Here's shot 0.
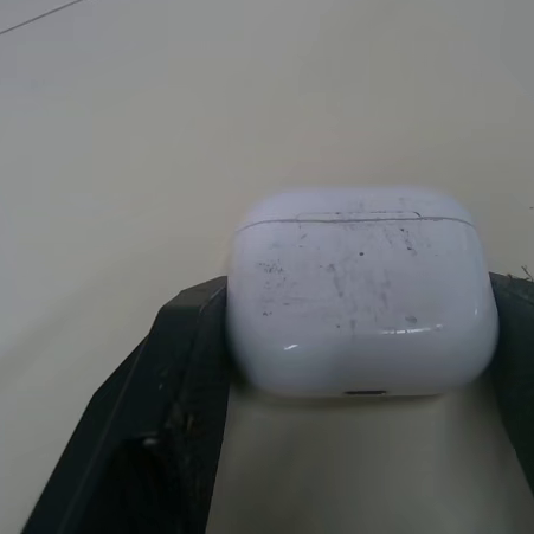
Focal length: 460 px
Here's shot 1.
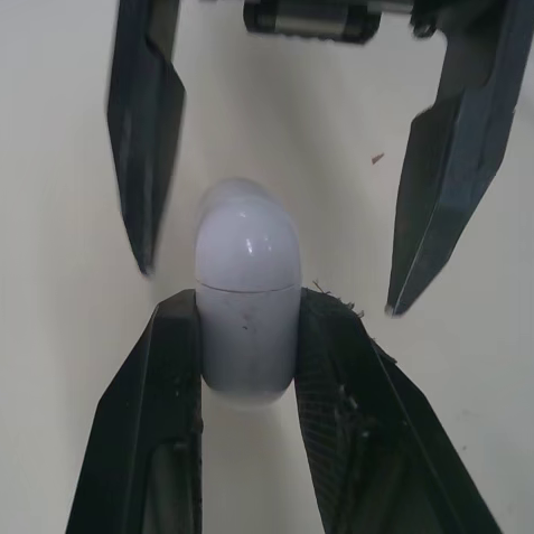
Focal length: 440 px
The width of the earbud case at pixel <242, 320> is 1.9 centimetres.
